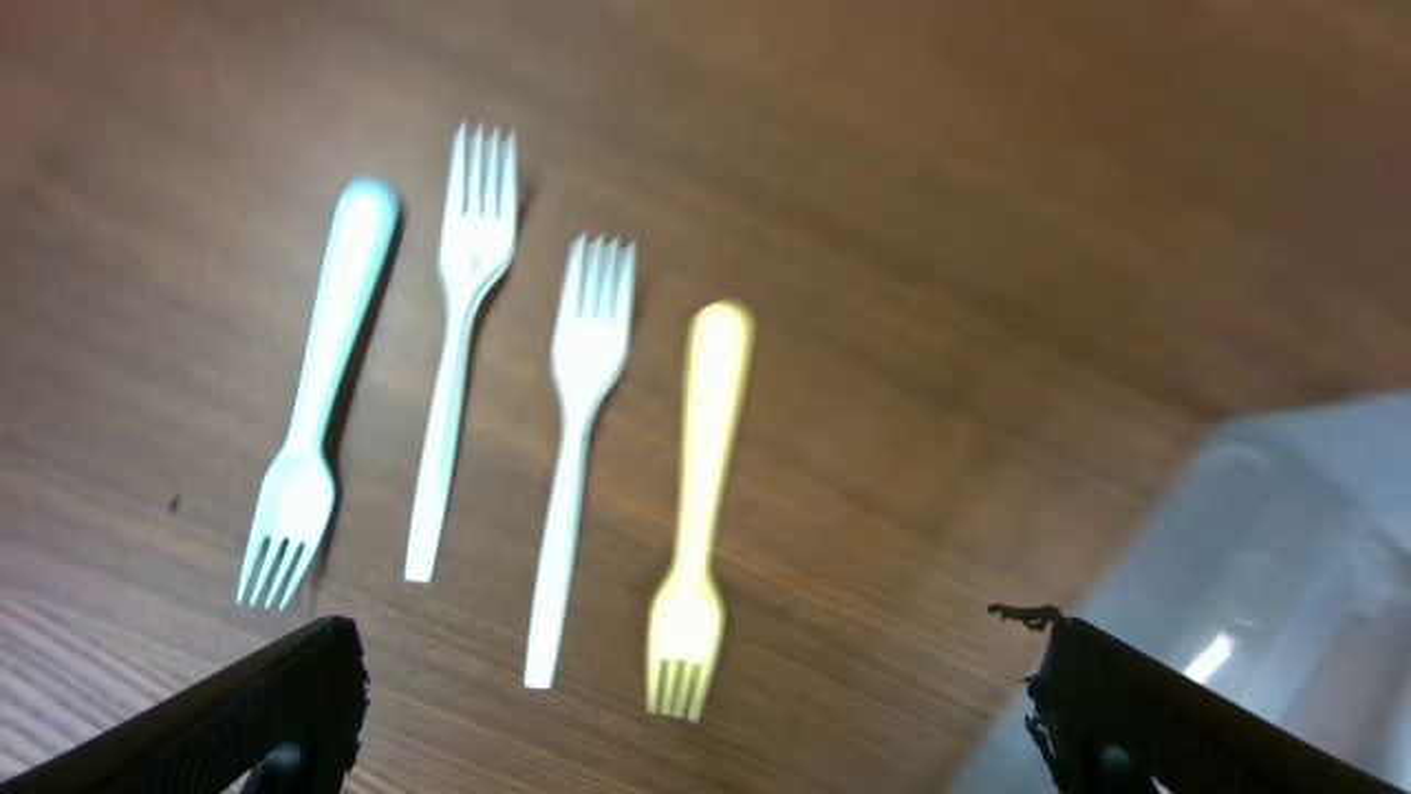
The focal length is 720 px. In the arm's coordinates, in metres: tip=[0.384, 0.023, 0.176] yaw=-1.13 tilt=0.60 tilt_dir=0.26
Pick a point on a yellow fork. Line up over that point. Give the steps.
Yellow fork: pixel (688, 607)
Where the gripper would land: (645, 547)
Gap right in the picture ≈ 0.017 m
Gap up in the picture ≈ -0.022 m
Picture right, in the arm's axes = (cos(yaw), sin(yaw)) = (cos(-1.13), sin(-1.13)) = (0.427, -0.904)
Picture up, in the arm's axes = (-sin(yaw), cos(yaw)) = (0.904, 0.427)
Move = gap right * picture right + gap up * picture up = 0.017 * (0.427, -0.904) + (-0.022) * (0.904, 0.427) = (-0.013, -0.025) m
Goal = tip + move = (0.384, 0.023) + (-0.013, -0.025) = (0.371, -0.002) m
Length of the move = sqrt((-0.013)^2 + (-0.025)^2) = 0.028 m
Lined up before moving (within 0.02 m)? 0.028 >= 0.02, so no
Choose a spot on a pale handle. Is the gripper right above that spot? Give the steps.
Pale handle: pixel (722, 327)
Where the gripper would land: (645, 547)
Gap right in the picture ≈ 0.029 m
Gap up in the picture ≈ 0.087 m
Picture right, in the arm's axes = (cos(yaw), sin(yaw)) = (cos(-1.13), sin(-1.13)) = (0.427, -0.904)
Picture up, in the arm's axes = (-sin(yaw), cos(yaw)) = (0.904, 0.427)
Move = gap right * picture right + gap up * picture up = 0.029 * (0.427, -0.904) + 0.087 * (0.904, 0.427) = (0.091, 0.011) m
Goal = tip + move = (0.384, 0.023) + (0.091, 0.011) = (0.475, 0.034) m
Length of the move = sqrt(0.091^2 + 0.011^2) = 0.092 m
Lined up (within 0.02 m)? 0.092 >= 0.02, so no
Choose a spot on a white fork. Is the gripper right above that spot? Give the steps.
White fork: pixel (600, 279)
Where the gripper would land: (645, 547)
Gap right in the picture ≈ -0.020 m
Gap up in the picture ≈ 0.106 m
Picture right, in the arm's axes = (cos(yaw), sin(yaw)) = (cos(-1.13), sin(-1.13)) = (0.427, -0.904)
Picture up, in the arm's axes = (-sin(yaw), cos(yaw)) = (0.904, 0.427)
Move = gap right * picture right + gap up * picture up = -0.020 * (0.427, -0.904) + 0.106 * (0.904, 0.427) = (0.087, 0.063) m
Goal = tip + move = (0.384, 0.023) + (0.087, 0.063) = (0.471, 0.086) m
Length of the move = sqrt(0.087^2 + 0.063^2) = 0.107 m
Lined up (within 0.02 m)? 0.107 >= 0.02, so no
